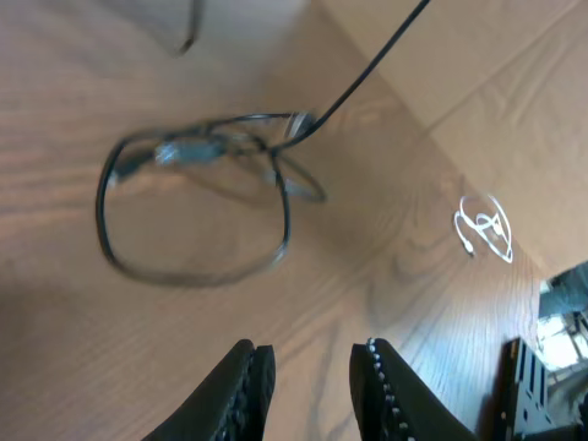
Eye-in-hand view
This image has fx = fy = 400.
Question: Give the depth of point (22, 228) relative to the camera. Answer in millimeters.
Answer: 245 millimeters from the camera.

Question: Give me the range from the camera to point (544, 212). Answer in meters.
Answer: Its depth is about 0.789 meters.

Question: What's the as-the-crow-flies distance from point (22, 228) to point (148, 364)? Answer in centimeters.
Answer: approx 11.1 centimeters

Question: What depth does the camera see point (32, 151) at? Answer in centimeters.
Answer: I'd estimate 27.7 centimeters.

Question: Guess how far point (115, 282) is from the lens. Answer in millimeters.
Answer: The camera is 261 millimeters from point (115, 282).

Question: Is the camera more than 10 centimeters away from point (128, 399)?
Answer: yes

